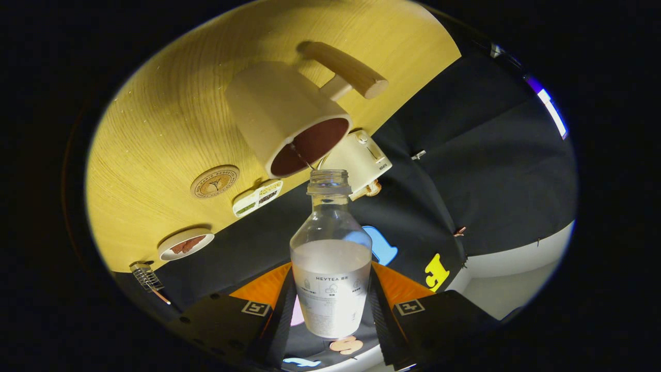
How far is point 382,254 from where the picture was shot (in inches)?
32.72

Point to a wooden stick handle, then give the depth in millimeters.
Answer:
[345, 67], 80 millimeters

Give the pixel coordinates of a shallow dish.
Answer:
[185, 243]

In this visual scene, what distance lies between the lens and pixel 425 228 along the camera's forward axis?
101.6 cm

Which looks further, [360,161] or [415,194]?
[415,194]

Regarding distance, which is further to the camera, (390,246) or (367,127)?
(390,246)

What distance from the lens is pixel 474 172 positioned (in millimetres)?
859

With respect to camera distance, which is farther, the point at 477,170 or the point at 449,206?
the point at 449,206

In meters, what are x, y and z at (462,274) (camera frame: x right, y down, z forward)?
(1.243, 0.915, 1.098)

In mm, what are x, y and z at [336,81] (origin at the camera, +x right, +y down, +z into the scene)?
(1, -86, 91)

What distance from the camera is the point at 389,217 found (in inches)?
36.23

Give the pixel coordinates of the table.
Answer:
(170, 103)

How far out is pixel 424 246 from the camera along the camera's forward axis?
969 millimetres

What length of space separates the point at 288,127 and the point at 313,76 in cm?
14.5

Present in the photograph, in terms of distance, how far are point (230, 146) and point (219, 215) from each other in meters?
0.264

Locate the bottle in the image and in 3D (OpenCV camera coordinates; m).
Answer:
(330, 259), at (-0.003, 0.047, 0.098)

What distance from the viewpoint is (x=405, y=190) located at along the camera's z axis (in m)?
1.030

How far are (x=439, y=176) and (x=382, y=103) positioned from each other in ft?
3.049

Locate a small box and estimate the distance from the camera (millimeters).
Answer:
[258,197], 359 millimeters

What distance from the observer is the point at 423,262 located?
929 millimetres

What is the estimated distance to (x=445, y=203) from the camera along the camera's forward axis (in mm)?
1154

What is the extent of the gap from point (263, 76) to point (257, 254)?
27.28 inches
